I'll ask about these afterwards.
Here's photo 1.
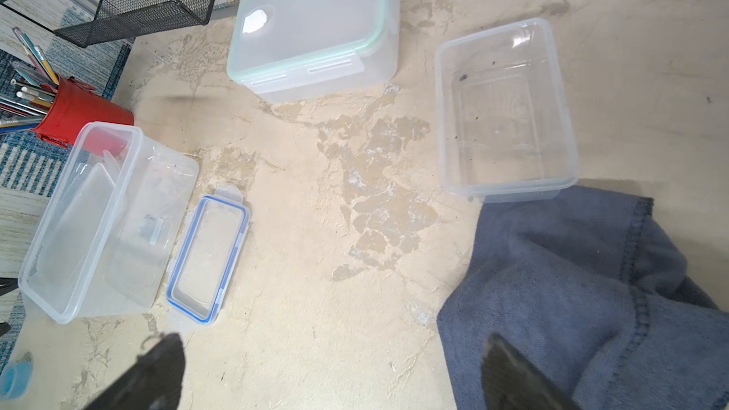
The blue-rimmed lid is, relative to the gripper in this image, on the left.
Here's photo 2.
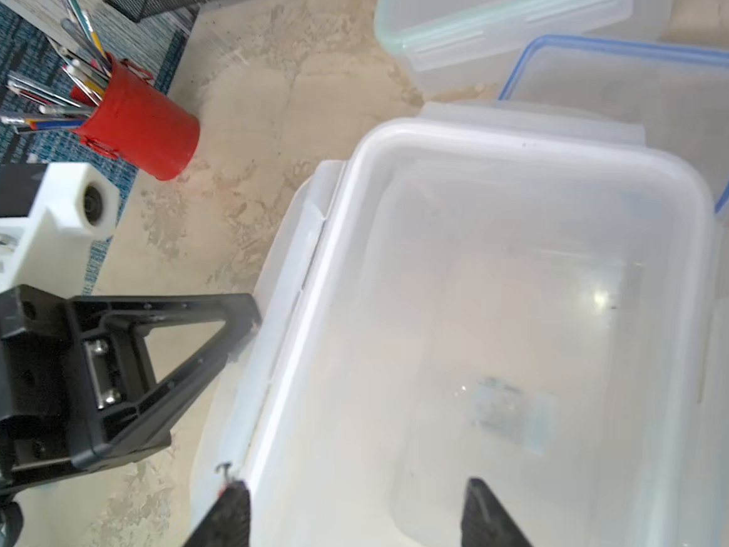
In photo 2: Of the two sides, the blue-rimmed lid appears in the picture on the right.
